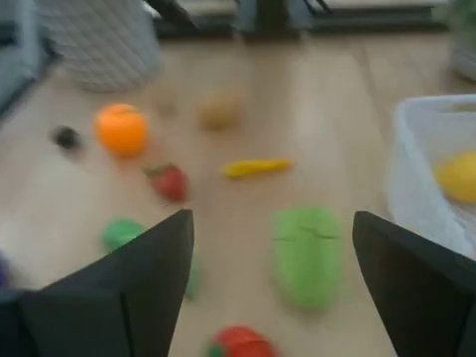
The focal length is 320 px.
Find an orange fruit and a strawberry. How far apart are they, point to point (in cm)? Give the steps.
Orange fruit: at (122, 123), depth ≈ 32.9 cm
Strawberry: at (169, 178), depth ≈ 29.5 cm
Gap in the image plane ≈ 7.9 cm
Depth gap = 32.9 - 29.5 = 3.4 cm
Total distance = sqrt(gap in the image plane^2 + depth gap^2) = sqrt(7.9^2 + 3.4^2) = 8.6 cm
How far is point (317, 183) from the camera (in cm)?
31.4
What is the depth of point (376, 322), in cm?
22.5
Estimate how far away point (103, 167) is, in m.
0.348
